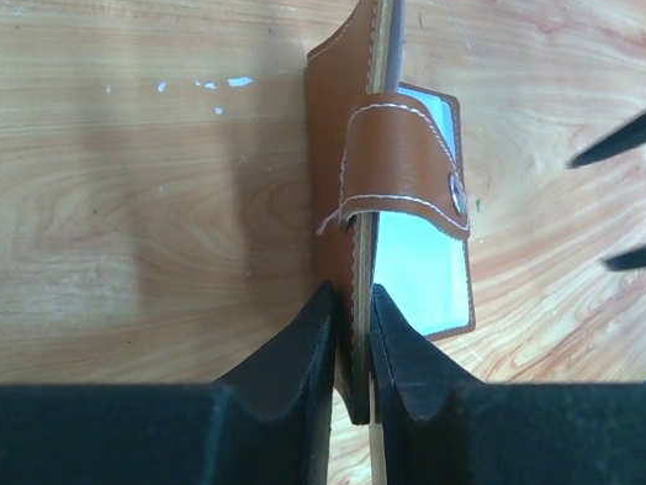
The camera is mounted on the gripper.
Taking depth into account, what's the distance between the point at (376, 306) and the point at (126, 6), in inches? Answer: 4.1
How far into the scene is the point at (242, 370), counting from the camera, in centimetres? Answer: 8.9
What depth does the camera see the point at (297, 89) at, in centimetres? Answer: 18.3
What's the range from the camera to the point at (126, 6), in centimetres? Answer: 14.6
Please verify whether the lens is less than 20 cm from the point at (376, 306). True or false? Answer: true
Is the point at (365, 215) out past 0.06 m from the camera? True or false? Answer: true
